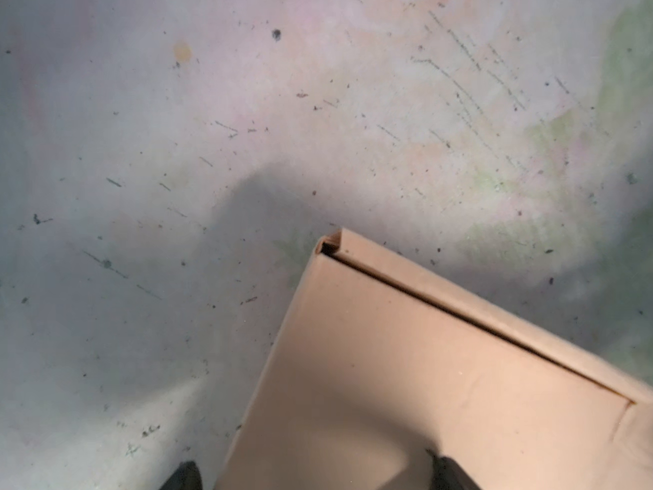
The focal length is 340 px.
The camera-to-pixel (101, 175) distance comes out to 11.4 cm.
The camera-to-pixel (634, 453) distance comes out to 9.6 cm.
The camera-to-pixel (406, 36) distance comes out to 12.4 cm.
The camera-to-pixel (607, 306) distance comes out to 13.6 cm.
